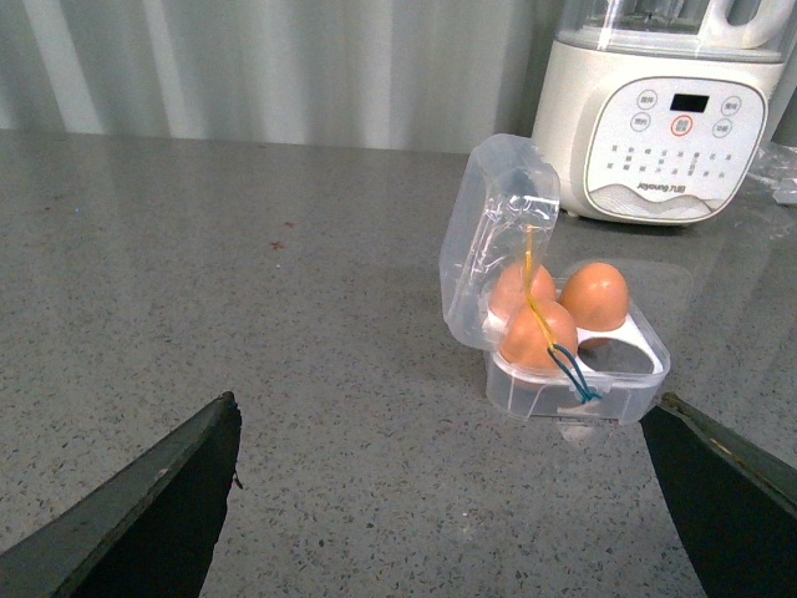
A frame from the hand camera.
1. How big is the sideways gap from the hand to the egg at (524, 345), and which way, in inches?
right: 2.3 in
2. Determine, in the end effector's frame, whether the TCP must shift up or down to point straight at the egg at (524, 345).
down
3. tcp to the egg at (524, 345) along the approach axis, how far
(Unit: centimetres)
13.6 cm
